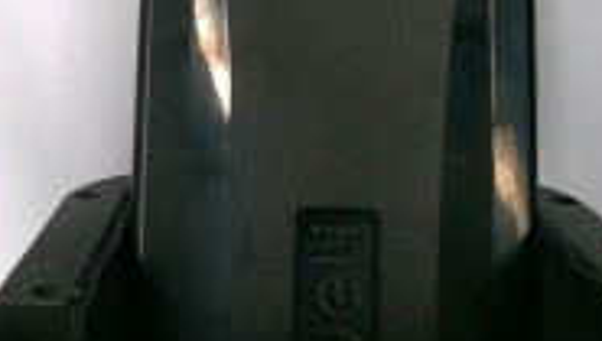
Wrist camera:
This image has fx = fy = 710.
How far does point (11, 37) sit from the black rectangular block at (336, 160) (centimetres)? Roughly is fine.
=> ~7 cm
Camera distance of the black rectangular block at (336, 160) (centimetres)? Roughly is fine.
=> ~8 cm
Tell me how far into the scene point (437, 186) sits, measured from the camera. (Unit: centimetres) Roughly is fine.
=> ~8 cm
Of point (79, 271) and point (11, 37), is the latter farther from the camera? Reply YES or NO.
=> YES
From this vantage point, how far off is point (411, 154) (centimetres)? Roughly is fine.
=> ~8 cm
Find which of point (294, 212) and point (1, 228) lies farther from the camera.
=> point (1, 228)
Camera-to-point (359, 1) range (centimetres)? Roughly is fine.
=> ~8 cm
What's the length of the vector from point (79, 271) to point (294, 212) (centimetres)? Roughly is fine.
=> ~2 cm
